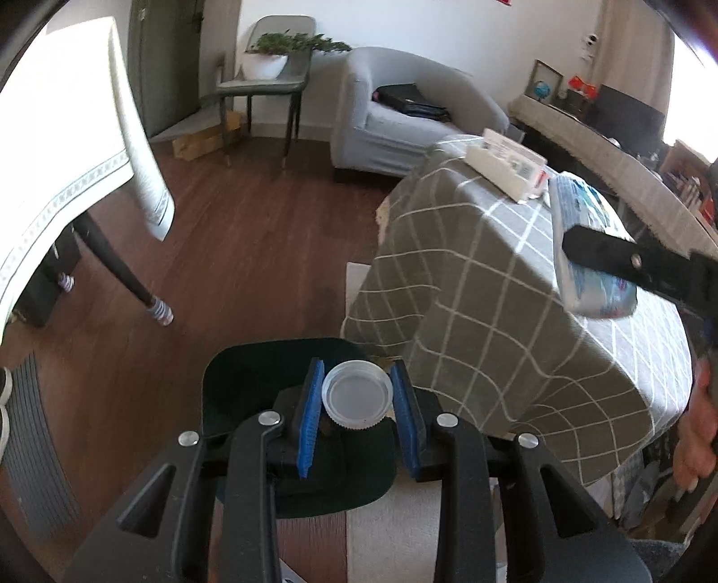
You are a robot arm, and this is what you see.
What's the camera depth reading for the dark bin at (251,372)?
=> 38.8 cm
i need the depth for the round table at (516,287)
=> 15.7 cm
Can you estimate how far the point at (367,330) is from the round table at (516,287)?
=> 24.4 cm
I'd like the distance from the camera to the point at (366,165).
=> 106.9 cm
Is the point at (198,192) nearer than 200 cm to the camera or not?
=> yes
